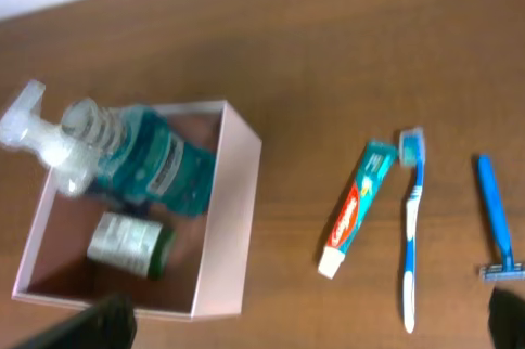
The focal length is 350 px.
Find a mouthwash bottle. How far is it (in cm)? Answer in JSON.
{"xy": [114, 150], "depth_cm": 27.7}
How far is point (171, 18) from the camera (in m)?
0.520
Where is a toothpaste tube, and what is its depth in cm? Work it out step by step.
Position in the image: (379, 158)
Edge pixels: (329, 278), (384, 144)
Span in the image = √((384 − 329)² + (278 − 144)²) = 145 px
Real span ≈ 14.6 cm
Depth = focal length × real span ÷ span in the image = 350 × 14.6 ÷ 145 = 35.2 cm
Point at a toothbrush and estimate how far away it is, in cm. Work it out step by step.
Position in the image: (412, 147)
Edge pixels: (412, 129), (412, 330)
Span in the image = 330 − 129 = 201 px
Real span ≈ 19.2 cm
Depth = focal length × real span ÷ span in the image = 350 × 19.2 ÷ 201 = 33.4 cm
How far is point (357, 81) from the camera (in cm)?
40.6
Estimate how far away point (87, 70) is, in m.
0.532
